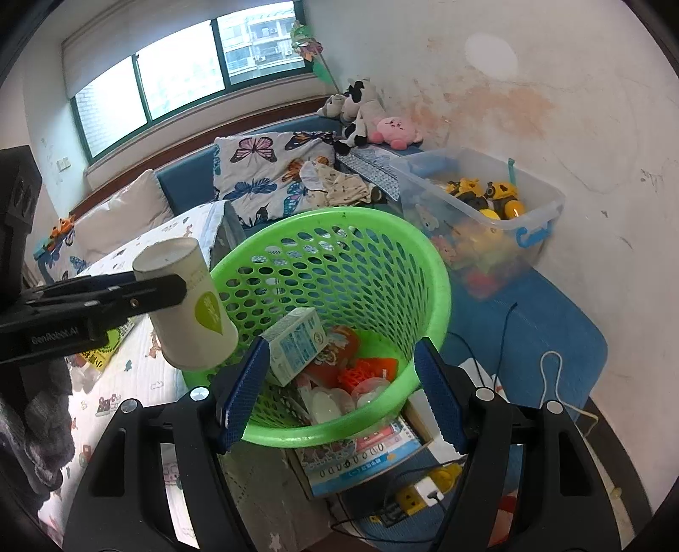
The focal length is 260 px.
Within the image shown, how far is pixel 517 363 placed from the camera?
1.428 feet

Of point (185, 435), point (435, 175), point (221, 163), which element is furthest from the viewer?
point (221, 163)

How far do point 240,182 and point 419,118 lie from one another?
81.8 cm

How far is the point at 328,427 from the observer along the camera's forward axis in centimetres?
14.3

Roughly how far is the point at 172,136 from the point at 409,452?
213.2cm

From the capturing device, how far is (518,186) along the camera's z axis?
56.8 centimetres

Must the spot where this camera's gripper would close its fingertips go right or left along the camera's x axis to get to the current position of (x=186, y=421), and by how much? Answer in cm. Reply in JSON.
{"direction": "left", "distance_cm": 4.6}

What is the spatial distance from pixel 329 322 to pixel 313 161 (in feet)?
2.853

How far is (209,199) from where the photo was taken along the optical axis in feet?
3.767

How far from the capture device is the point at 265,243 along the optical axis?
32.5 centimetres

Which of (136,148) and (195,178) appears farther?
(136,148)

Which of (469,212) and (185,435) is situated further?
(469,212)

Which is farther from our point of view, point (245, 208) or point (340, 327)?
point (245, 208)

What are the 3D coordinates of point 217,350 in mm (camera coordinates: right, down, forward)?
(-89, 55, 167)

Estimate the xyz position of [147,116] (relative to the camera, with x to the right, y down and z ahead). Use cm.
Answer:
(-149.6, -122.0, 132.2)

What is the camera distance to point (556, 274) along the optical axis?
545 millimetres

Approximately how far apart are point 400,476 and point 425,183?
59.0 cm

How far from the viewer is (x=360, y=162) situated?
107.4cm

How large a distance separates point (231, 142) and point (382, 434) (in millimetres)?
1229

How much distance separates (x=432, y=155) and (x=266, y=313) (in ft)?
2.309

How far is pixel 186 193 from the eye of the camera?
43.14 inches

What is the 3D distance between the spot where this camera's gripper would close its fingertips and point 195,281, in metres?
0.100

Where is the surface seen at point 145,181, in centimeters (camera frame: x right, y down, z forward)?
(-94.1, -44.8, 93.7)

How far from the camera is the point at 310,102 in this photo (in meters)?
1.333

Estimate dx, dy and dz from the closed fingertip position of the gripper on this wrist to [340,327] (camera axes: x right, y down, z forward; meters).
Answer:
(-0.002, 0.049, 0.291)

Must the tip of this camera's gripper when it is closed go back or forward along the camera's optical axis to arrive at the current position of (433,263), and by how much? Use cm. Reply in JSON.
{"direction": "forward", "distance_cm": 8.4}

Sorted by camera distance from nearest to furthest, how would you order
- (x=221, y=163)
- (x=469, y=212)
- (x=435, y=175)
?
(x=469, y=212) → (x=435, y=175) → (x=221, y=163)
